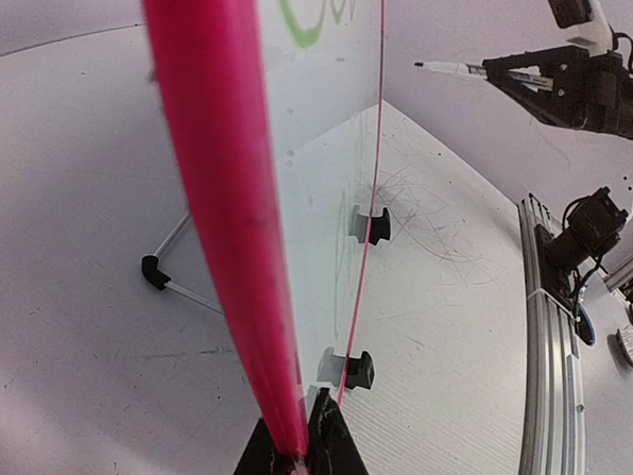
Q: Measure the straight-line distance from the surface at (x=108, y=131) to the surface at (x=240, y=232).
A: 32.2 centimetres.
Q: Is the surface at (x=550, y=334) less than 20 centimetres from the camera? Reply YES or NO.
A: NO.
Q: How far does the surface at (x=480, y=258) lie from the point of view of this shot?
A: 44.7 centimetres.
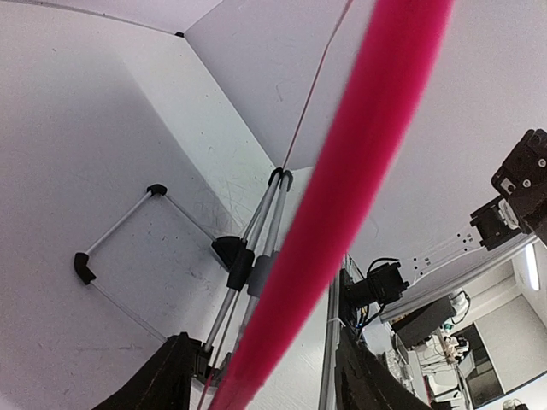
Q: Measure the straight-line distance from the surface at (x=233, y=187) to the surface at (x=482, y=307).
A: 616.6 centimetres.
Q: Is the surface at (x=484, y=389) less than 200 centimetres from the camera? Reply YES or NO.
A: NO.
Q: How far does the surface at (x=233, y=187) lie from the point of view of this shot?
A: 49.0 centimetres.
